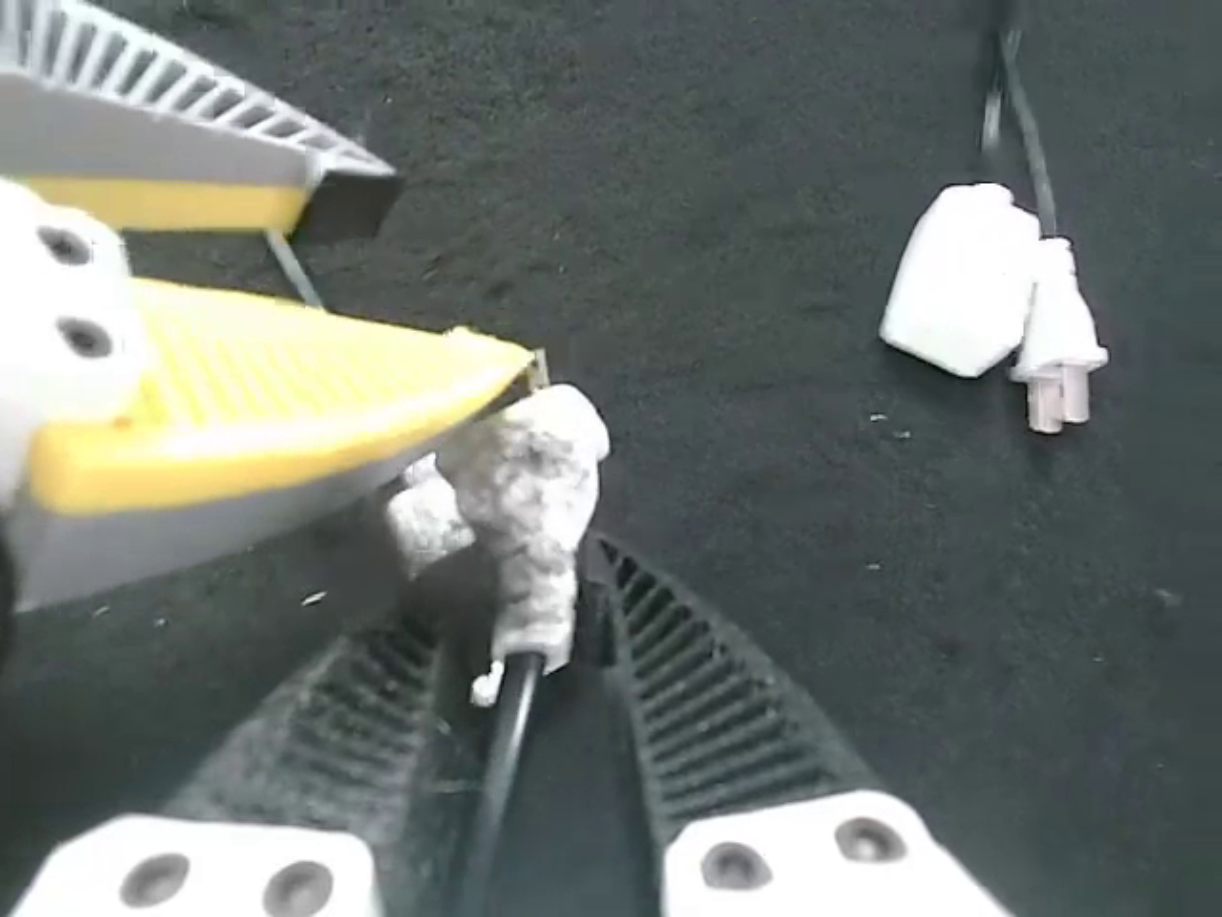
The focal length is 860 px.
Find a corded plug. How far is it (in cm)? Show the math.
Position in the image: (1058, 358)
Edges: (1045, 433), (1077, 282)
Apparent size = sqrt((1077 - 1045)^2 + (433 - 282)^2) = 154 px
Real size: about 4.2 cm
Distance = focal length * real size / apparent size = 860 * 4.2 / 154 = 23.5 cm
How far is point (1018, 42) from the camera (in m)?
0.293
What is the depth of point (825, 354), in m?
0.240
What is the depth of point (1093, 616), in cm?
22.6
